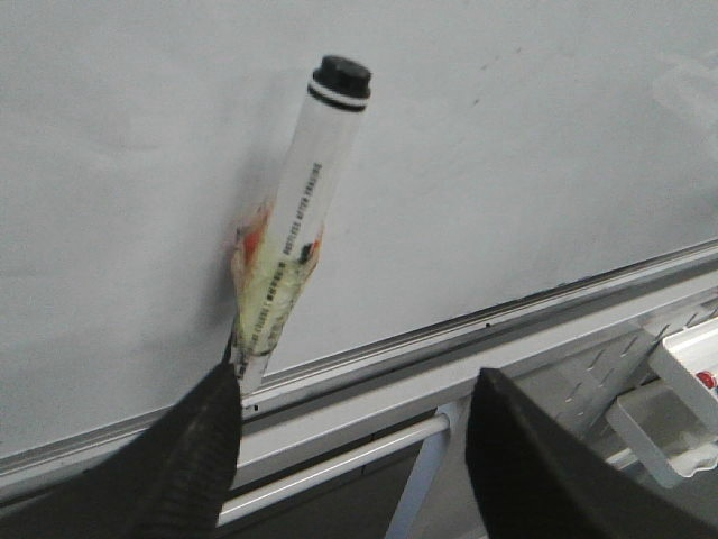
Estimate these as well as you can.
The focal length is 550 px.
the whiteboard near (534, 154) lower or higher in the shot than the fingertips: higher
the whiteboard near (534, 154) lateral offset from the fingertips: right: 7.2 cm
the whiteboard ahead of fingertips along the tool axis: 12.2 cm
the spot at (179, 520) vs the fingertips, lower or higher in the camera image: lower
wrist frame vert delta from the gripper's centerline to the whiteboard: up: 2.9 cm
